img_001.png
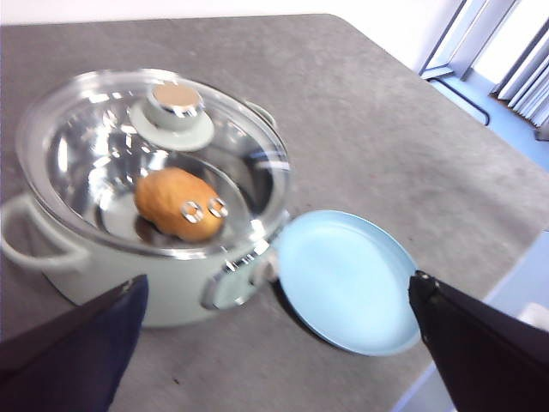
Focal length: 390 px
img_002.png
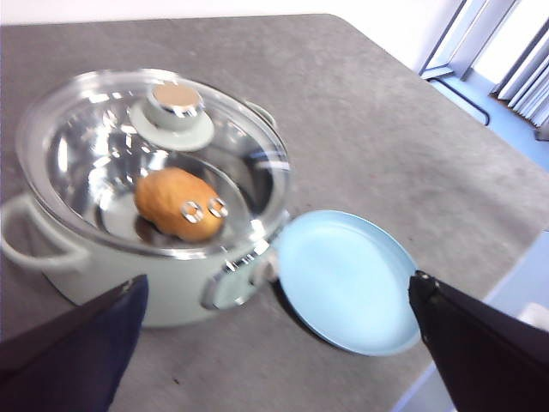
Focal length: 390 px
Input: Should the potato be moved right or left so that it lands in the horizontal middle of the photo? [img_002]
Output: right
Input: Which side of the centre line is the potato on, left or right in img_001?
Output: left
